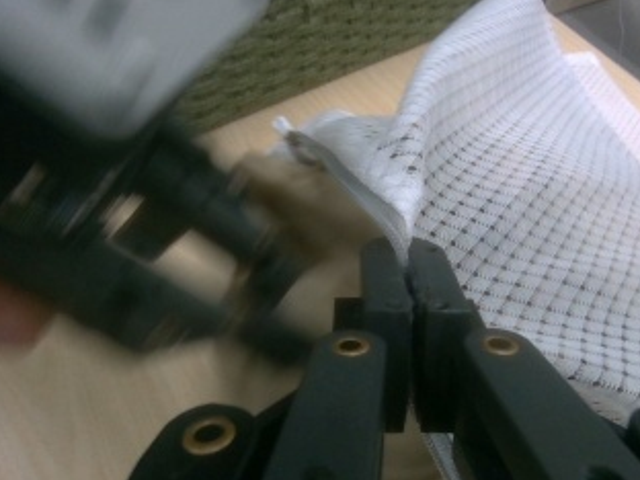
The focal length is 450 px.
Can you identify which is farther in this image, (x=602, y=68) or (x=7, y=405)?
(x=602, y=68)

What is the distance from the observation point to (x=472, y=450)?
6.6 centimetres

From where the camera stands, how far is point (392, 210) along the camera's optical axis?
10.7 cm

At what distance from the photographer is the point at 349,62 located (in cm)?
34.8

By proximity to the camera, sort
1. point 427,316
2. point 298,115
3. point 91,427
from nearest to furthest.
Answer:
1. point 427,316
2. point 91,427
3. point 298,115

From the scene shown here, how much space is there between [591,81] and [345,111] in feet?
0.725

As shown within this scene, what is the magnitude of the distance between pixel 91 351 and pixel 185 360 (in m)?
0.050

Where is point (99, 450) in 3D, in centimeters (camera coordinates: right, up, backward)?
(-10.6, -10.2, -22.3)

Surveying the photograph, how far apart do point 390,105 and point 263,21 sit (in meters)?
0.119

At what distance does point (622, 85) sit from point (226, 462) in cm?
47.0

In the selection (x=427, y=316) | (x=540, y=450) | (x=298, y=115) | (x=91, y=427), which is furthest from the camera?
(x=298, y=115)

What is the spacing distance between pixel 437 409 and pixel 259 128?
0.932ft

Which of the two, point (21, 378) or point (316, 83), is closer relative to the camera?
point (21, 378)

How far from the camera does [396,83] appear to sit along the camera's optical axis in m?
0.361

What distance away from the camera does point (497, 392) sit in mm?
59

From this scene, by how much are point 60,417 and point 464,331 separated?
22.9cm

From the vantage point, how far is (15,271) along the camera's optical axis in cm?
10.3

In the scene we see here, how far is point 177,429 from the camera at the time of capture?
0.197 ft

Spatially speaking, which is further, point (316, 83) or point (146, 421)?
point (316, 83)

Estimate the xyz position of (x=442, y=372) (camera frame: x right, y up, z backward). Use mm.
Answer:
(22, -23, -77)

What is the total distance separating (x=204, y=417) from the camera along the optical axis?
62 mm

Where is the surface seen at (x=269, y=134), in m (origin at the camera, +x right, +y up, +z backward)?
(-0.036, 0.077, -0.328)

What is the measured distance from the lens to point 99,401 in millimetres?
235
